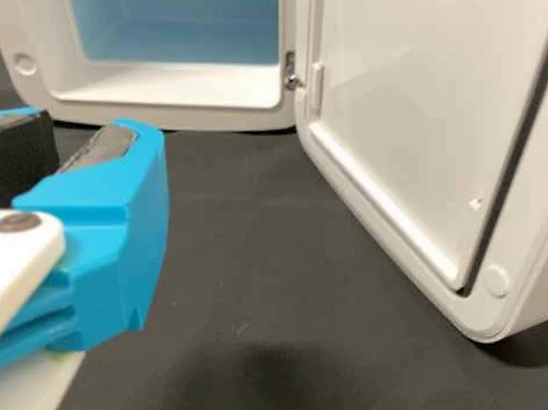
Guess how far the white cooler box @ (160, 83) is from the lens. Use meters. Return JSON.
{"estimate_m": 0.518}
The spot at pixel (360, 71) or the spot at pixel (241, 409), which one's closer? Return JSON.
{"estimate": "spot at pixel (241, 409)"}
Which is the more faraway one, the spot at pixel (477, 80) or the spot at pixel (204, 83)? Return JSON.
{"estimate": "spot at pixel (204, 83)"}
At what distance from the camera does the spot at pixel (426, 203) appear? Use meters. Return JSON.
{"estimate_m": 0.307}
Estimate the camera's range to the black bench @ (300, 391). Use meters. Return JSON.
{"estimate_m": 0.273}
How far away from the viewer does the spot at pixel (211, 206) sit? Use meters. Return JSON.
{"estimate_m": 0.406}
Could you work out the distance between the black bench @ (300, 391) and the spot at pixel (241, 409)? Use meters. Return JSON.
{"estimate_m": 0.033}
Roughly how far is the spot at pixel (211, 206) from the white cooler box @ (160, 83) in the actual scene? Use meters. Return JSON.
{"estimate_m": 0.178}
